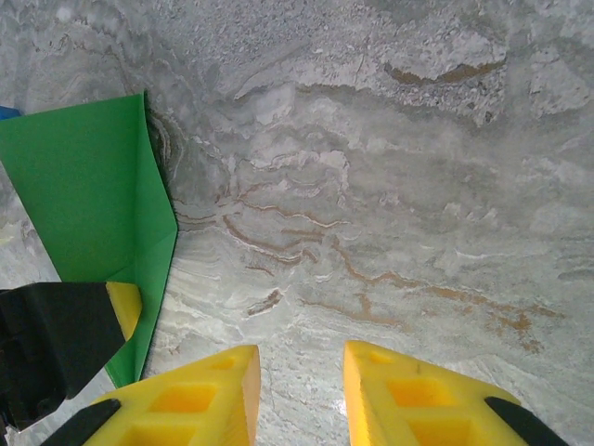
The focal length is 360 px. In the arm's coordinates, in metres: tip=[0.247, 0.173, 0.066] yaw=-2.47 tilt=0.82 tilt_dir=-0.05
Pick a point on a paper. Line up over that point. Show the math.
Paper: at (79, 163)
Going straight down, the gripper lands at: (389, 324)
Offset right in the picture: about -0.180 m
Offset up in the picture: about 0.083 m
Picture right, in the arm's axes = (cos(yaw), sin(yaw)) = (cos(-2.47), sin(-2.47)) = (-0.783, -0.622)
Picture up, in the arm's axes = (-sin(yaw), cos(yaw)) = (0.622, -0.783)
Move = offset right * picture right + offset up * picture up = -0.180 * (-0.783, -0.622) + 0.083 * (0.622, -0.783) = (0.193, 0.047) m
New position = tip + move = (0.247, 0.173) + (0.193, 0.047) = (0.440, 0.220) m
Distance to move = sqrt(0.193^2 + 0.047^2) = 0.199 m
Already lined up (within 0.02 m)? 0.199 >= 0.02, so no
